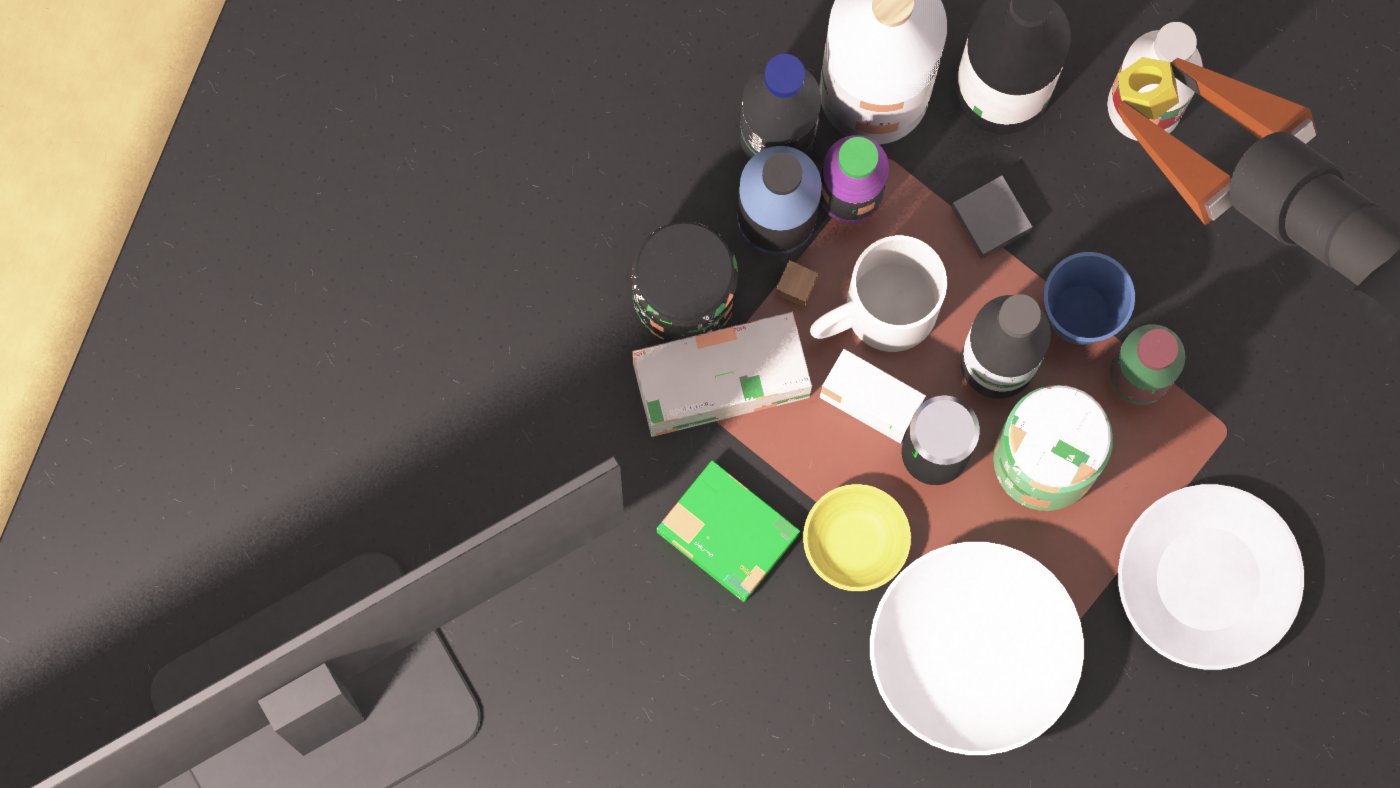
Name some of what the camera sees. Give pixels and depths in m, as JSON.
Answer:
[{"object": "bowl", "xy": [857, 537], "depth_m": 3.669}]

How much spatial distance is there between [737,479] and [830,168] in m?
0.263

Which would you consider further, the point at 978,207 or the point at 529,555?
the point at 978,207

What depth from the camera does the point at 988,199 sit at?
145.15 inches

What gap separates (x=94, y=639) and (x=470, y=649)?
0.962ft

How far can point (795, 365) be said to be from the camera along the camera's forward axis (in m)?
3.623

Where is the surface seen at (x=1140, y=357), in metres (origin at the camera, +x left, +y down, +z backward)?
(-0.335, -0.028, -3.565)

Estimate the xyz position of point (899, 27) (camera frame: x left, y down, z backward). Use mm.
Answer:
(-146, -268, -3435)

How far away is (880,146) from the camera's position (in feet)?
11.852

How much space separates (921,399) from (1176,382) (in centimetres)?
21.6

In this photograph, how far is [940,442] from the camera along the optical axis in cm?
354.9

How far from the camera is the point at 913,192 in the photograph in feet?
12.179

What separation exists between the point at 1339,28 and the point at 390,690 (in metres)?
0.917

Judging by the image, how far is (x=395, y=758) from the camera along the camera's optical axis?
363.7cm

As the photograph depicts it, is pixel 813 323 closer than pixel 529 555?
No

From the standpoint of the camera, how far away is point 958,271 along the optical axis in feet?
12.150

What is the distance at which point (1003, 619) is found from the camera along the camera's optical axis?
12.007ft
